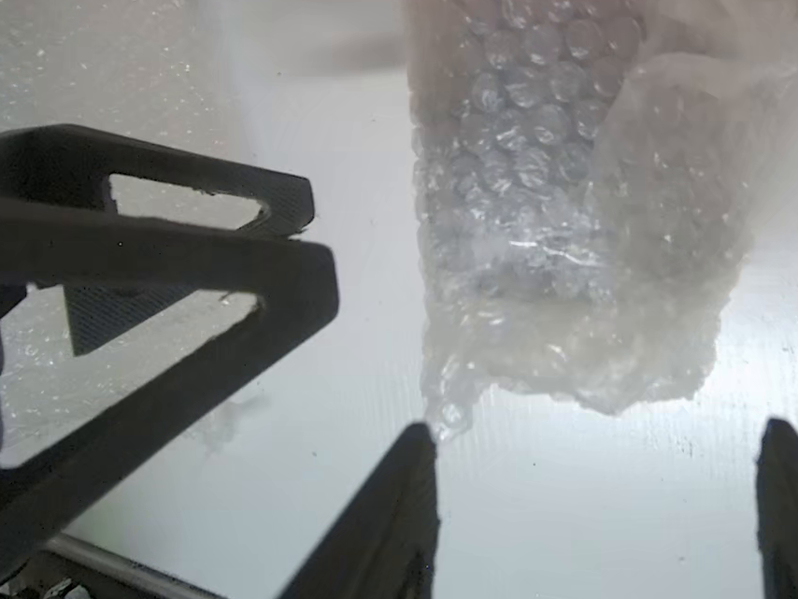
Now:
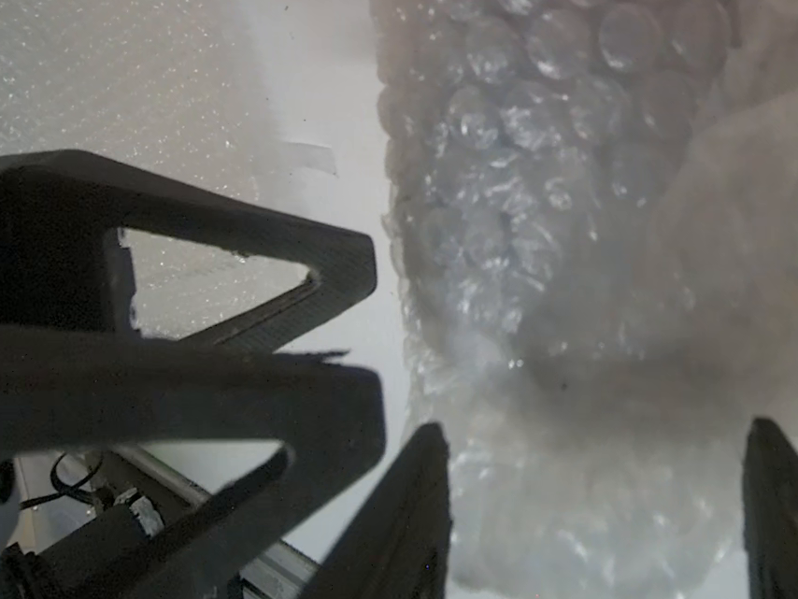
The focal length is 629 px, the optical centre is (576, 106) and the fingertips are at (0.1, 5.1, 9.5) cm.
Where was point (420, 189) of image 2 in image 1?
[449, 146]
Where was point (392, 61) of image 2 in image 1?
[417, 72]
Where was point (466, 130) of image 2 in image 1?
[484, 100]
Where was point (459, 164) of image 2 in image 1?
[478, 123]
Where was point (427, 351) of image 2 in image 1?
[449, 267]
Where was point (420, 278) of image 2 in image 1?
[442, 211]
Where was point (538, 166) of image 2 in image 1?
[530, 118]
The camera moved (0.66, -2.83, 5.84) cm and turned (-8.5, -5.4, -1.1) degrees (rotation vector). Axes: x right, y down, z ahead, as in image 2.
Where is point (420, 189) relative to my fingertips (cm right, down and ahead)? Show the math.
Same point in image 1: (449, 146)
Lens distortion: small
Without the rotation = (449, 146) rotated by (8.5, 5.4, 1.1) degrees = (510, 51)
Parallax in y = 51 - 189 = -138 px
Pixels from centre = 51 - 106 = -55 px
Depth = (focal length * move down - pixels from centre * move ahead) / parallax = (629 * (-2.83) - (-55) * 5.84) / (-138) = (-1780.07 - (-321.2)) / (-138) = -1458.87 / (-138) = 10.6 cm
Right of the camera = (x - centre x) * depth / focal length = (420 - 576) * 10.6 / 629 = -2.6 cm
Down from the camera = (y - centre y) * depth / focal length = (189 - 106) * 10.6 / 629 = 1.4 cm
Offset = (right, down, depth) - fingertips = (-2.6, 1.4, 10.6) - (0.1, 5.1, 9.5) = (-2.7, -3.7, 1.1) cm
Would the fingertips close on that exact spot? no
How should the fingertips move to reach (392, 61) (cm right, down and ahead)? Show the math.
Same point in image 1: (417, 72)
Lens distortion: small
Without the rotation = (417, 72) rotated by (8.5, 5.4, 1.1) degrees = (478, -24)
Parallax in x = 478 - 392 = 86 px
Pixels from centre = 478 - 576 = -98 px
Depth = (focal length * move right - pixels from centre * move ahead) / parallax = (629 * 0.66 - (-98) * 5.84) / 86 = (415.14 - (-572.32)) / 86 = 987.46 / 86 = 11.5 cm
Right of the camera = (x - centre x) * depth / focal length = (392 - 576) * 11.5 / 629 = -3.4 cm
Down from the camera = (y - centre y) * depth / focal length = (61 - 106) * 11.5 / 629 = -0.8 cm
Offset = (right, down, depth) - fingertips = (-3.4, -0.8, 11.5) - (0.1, 5.1, 9.5) = (-3.5, -5.9, 2.0) cm
Would the fingertips close on that exact spot? no
